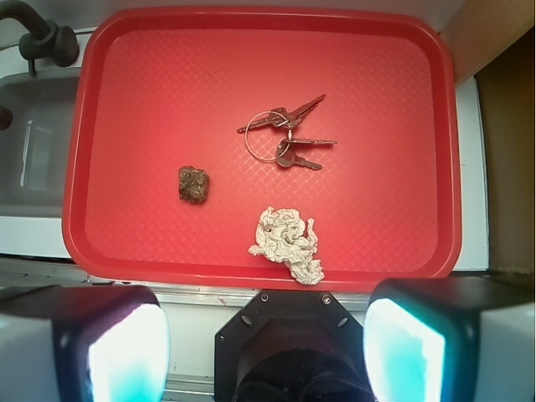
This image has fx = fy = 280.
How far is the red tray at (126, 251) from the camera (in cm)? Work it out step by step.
Physical size ≈ 41.8 cm
Opposite edges: (71, 140), (456, 156)
Apparent size = √((456 - 71)² + (156 - 140)²) = 385 px
Depth = focal length × physical size / apparent size = 280 × 41.8 / 385 = 30.4 cm
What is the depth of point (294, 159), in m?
0.294
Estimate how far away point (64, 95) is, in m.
0.314
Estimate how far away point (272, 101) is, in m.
0.303
